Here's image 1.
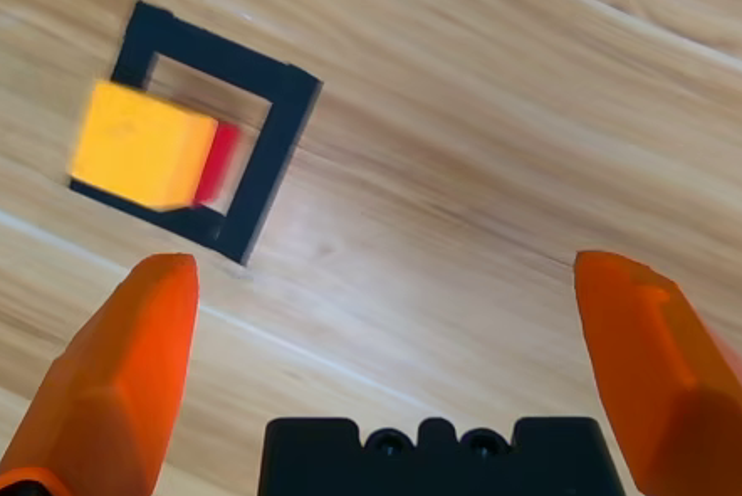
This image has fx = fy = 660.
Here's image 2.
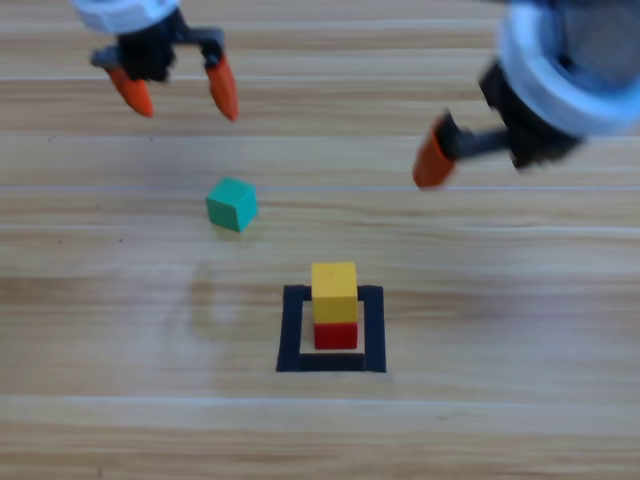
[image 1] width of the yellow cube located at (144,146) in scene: 0.05m
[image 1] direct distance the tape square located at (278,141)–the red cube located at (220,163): 0.03m
